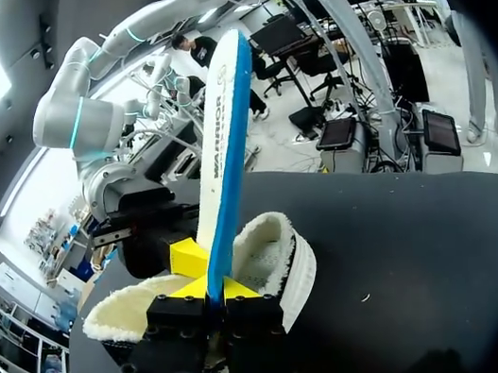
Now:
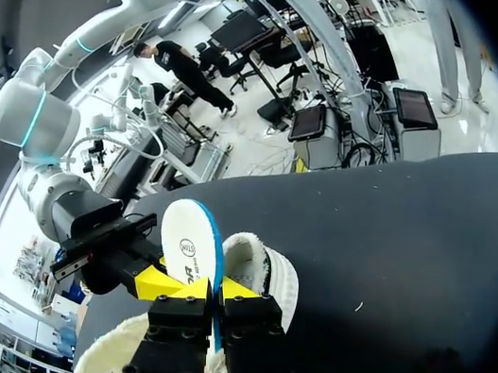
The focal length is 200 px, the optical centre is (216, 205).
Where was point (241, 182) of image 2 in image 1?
[269, 176]
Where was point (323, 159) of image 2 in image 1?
[348, 171]
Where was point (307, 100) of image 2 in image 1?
[339, 111]
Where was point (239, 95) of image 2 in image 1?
[273, 99]
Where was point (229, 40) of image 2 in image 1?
[268, 42]
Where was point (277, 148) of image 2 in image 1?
[304, 156]
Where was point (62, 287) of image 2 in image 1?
[71, 263]
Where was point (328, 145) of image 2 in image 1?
[354, 159]
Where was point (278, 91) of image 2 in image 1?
[311, 99]
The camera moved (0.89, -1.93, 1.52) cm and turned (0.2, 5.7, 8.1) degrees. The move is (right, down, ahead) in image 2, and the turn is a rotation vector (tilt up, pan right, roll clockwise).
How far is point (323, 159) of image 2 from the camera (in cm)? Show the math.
Match in image 1: (348, 171)
Lens distortion: too large to triangulate
Depth by eye ≈ 88.2 cm
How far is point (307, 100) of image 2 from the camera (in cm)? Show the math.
Match in image 1: (339, 111)
Lens distortion: too large to triangulate
Depth by eye ≈ 96.0 cm
